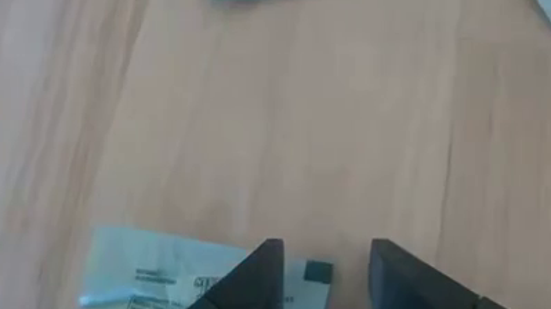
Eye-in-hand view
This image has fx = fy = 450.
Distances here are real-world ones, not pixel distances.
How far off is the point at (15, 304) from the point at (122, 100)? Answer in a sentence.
As the crow flies, the point at (122, 100) to the point at (15, 304) is 63 millimetres.

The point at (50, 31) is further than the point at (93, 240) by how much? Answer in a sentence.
Behind the point at (93, 240), at a greater camera distance, sits the point at (50, 31), by 26 millimetres.

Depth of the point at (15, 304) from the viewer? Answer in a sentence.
In this image, the depth of the point at (15, 304) is roughly 119 millimetres.

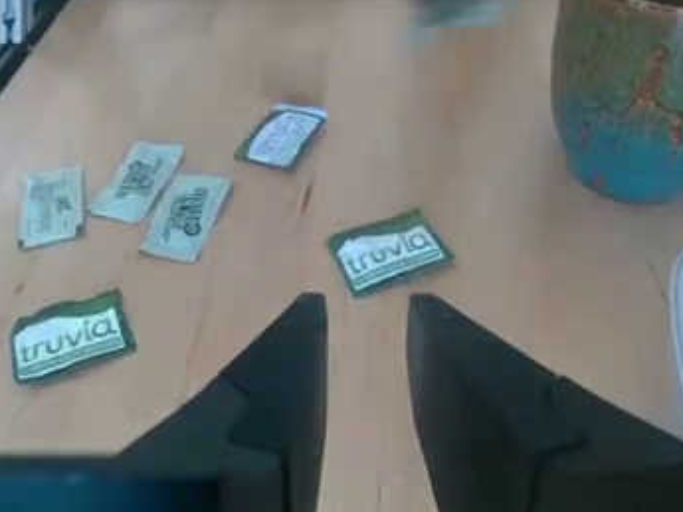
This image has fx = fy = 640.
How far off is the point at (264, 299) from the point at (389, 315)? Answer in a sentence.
As the crow flies, the point at (389, 315) to the point at (264, 299) is 58 millimetres.

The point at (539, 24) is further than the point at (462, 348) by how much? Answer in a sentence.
Behind the point at (462, 348), at a greater camera distance, sits the point at (539, 24), by 370 millimetres.

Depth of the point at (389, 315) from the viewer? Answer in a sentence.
In this image, the depth of the point at (389, 315) is roughly 290 millimetres.

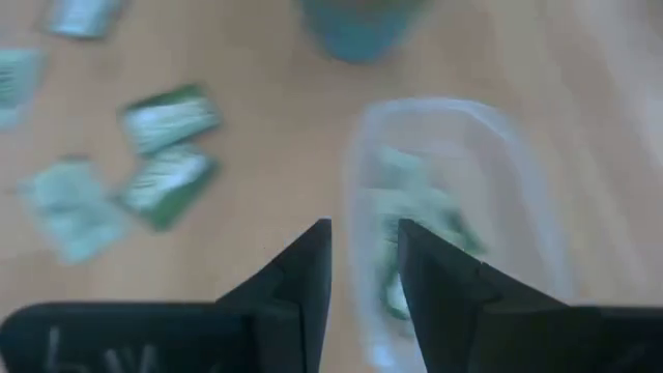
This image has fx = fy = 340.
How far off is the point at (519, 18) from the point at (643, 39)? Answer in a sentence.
As the crow flies, the point at (643, 39) to the point at (519, 18) is 112 millimetres.

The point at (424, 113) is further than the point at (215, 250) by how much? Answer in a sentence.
Behind the point at (215, 250), at a greater camera distance, sits the point at (424, 113), by 46 millimetres.

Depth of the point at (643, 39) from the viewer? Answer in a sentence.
In this image, the depth of the point at (643, 39) is roughly 288 millimetres.

